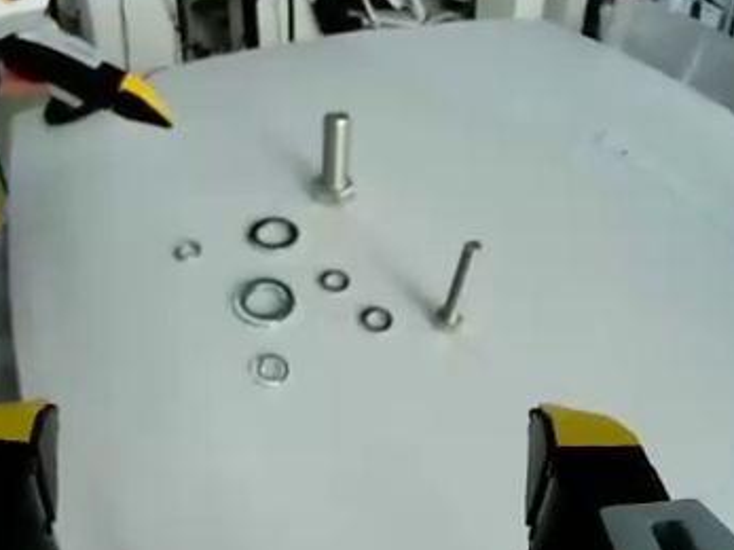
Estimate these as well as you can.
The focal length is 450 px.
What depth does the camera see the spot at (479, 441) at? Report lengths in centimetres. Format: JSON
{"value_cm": 21.1}

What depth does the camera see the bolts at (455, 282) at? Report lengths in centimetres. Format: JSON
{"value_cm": 24.4}

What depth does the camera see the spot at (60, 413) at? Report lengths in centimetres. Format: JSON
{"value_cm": 18.6}

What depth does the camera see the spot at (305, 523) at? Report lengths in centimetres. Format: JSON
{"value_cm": 17.4}

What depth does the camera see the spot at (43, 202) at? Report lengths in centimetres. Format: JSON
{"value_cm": 30.2}

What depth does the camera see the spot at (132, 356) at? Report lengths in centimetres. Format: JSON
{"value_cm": 21.9}

